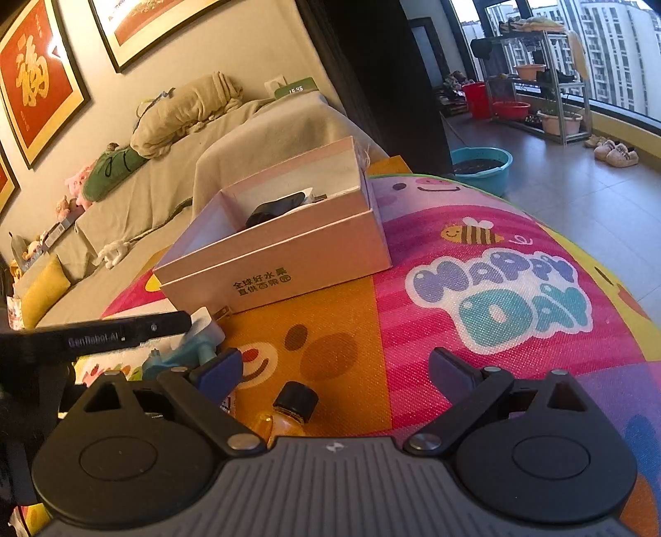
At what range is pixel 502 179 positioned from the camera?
3.726 feet

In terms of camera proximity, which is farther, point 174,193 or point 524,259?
point 174,193

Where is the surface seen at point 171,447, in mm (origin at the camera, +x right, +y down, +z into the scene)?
(-32, 33, 47)

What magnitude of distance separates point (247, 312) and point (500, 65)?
2.822 m

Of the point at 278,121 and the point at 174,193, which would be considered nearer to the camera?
the point at 278,121

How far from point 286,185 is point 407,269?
0.235 m

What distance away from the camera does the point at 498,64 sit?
72.41 inches

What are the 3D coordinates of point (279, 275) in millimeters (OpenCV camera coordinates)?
(-44, -2, 239)

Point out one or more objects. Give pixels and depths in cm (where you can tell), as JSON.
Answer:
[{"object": "black cap", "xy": [289, 407], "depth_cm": 13.8}, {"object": "metal rack", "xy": [537, 95], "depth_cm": 168.5}, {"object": "pink box", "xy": [269, 264], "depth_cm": 23.3}, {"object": "teal basin", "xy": [481, 165]}]

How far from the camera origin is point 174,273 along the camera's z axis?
24.5 centimetres

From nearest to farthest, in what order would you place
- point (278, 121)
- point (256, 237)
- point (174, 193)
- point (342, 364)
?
1. point (342, 364)
2. point (256, 237)
3. point (278, 121)
4. point (174, 193)

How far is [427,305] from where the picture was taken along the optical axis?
190 millimetres

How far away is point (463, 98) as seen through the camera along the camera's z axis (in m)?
2.507

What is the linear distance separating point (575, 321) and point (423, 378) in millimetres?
107

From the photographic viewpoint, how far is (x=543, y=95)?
159.6 centimetres

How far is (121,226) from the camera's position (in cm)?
114.5

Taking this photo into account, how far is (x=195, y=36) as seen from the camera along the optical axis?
0.922 meters

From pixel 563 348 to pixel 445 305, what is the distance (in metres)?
0.080
